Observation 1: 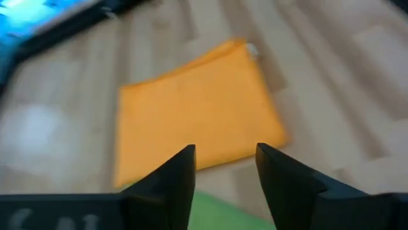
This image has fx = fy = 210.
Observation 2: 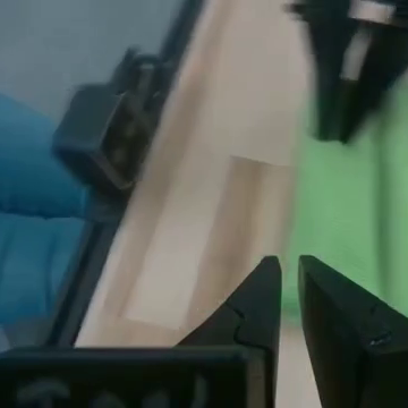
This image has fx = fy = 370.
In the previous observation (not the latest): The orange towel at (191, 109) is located 0.167 metres from the end effector's fingertips.
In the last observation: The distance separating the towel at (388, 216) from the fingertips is 0.132 metres.
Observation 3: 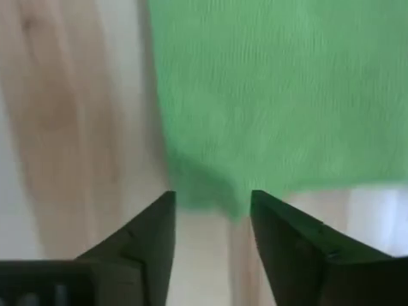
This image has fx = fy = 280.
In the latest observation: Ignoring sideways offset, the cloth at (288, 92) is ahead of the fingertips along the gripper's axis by 0.041 metres.
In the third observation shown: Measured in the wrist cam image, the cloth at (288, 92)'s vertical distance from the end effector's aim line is 0.036 metres up.
